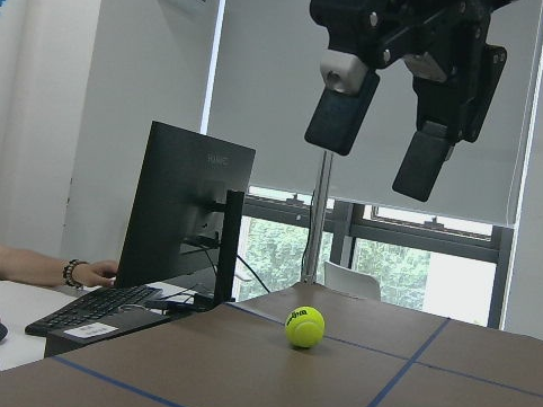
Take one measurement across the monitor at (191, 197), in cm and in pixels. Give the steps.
Real span ≈ 31.1 cm
Opposite edges: (175, 276), (205, 135)
Span in the image = √((205 − 175)² + (276 − 135)²) = 144 px
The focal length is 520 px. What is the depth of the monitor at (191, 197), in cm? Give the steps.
Distance = focal length × real span / span in the image = 520 × 31.1 / 144 = 112.3 cm
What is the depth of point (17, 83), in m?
2.11
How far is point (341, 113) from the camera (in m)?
0.22
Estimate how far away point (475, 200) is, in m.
2.41
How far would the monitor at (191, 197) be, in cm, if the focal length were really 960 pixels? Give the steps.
Distance = focal length × real span / span in the image = 960 × 31.1 / 144 = 207.3 cm
